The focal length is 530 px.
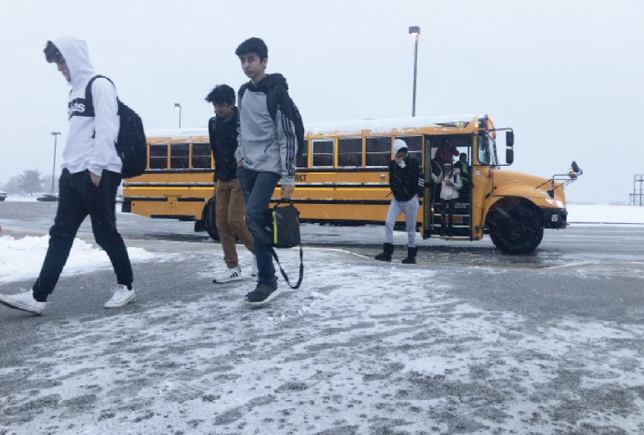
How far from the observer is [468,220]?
32.2 ft

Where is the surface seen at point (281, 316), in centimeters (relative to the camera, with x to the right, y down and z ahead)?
(-27, 67, 358)

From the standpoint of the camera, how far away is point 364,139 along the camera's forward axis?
425 inches

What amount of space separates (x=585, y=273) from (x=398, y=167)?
8.82 ft

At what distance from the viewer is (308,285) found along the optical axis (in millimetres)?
4738

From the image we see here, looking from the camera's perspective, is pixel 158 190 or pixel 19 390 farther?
pixel 158 190

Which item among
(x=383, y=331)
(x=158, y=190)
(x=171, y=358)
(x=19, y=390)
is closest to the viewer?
(x=19, y=390)

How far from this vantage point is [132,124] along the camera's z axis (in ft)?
13.0

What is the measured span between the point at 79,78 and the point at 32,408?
98.0 inches

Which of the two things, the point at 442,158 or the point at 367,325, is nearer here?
the point at 367,325

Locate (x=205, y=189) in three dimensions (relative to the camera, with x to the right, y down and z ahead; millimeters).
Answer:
(-2661, -627, 12117)

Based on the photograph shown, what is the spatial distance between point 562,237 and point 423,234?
5744 millimetres

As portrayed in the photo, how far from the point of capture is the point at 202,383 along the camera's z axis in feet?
7.72

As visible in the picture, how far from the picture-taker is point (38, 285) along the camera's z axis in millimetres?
3693

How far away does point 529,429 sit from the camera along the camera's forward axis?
6.40ft

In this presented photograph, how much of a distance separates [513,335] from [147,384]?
2.07m

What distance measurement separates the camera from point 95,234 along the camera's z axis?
12.6 ft

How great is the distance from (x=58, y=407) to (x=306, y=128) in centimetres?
959

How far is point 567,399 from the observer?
222 cm

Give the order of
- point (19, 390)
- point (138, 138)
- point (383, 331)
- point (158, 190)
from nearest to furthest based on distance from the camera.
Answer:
point (19, 390) < point (383, 331) < point (138, 138) < point (158, 190)

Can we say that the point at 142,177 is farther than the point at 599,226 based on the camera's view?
No

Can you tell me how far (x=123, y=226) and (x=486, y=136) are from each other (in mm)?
11679

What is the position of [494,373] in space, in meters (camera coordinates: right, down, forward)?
(0.82, 0.74, 2.52)
